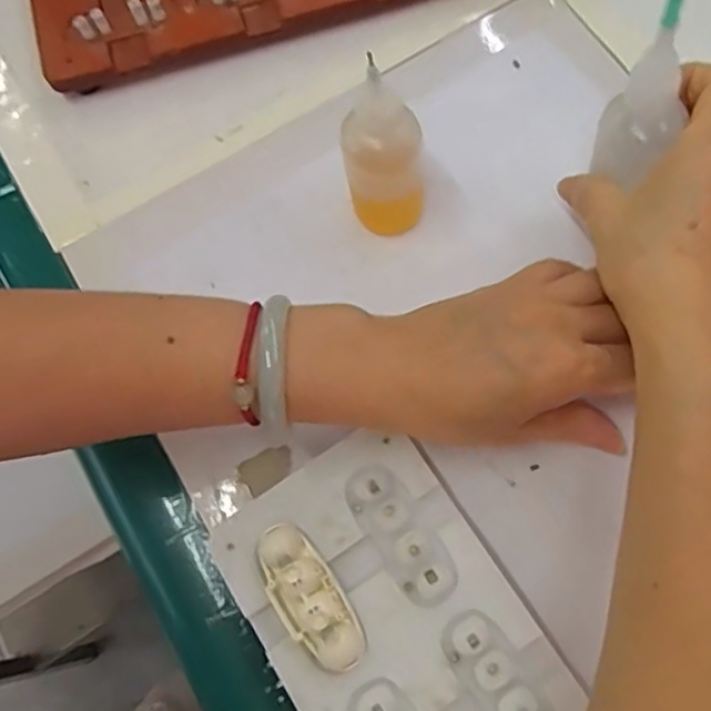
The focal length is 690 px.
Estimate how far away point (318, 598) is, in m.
0.277
